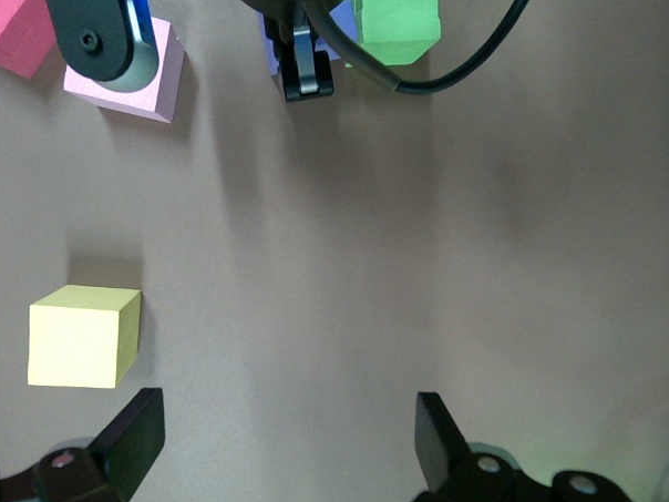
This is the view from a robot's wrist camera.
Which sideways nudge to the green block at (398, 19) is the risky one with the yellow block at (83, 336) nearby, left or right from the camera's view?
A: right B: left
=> B
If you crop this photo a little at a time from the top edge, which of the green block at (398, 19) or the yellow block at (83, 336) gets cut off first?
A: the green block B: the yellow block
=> A
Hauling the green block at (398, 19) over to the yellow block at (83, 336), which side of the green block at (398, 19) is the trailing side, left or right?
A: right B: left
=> A
